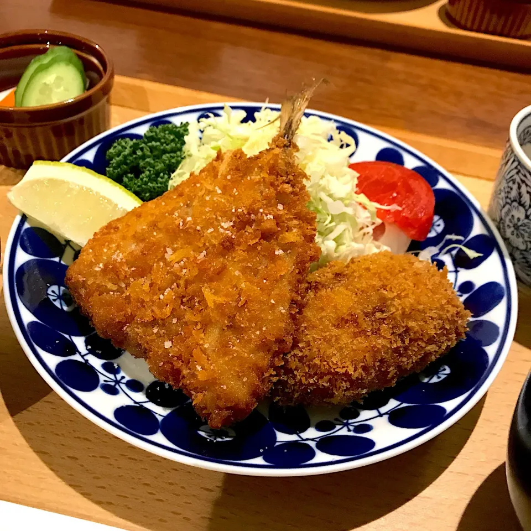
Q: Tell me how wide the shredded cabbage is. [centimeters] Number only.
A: 7.3
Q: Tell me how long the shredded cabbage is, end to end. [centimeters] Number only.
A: 11.4
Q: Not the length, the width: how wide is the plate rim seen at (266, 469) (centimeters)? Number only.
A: 19.6
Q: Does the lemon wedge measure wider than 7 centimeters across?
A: nope
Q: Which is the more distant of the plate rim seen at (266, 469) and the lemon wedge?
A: lemon wedge
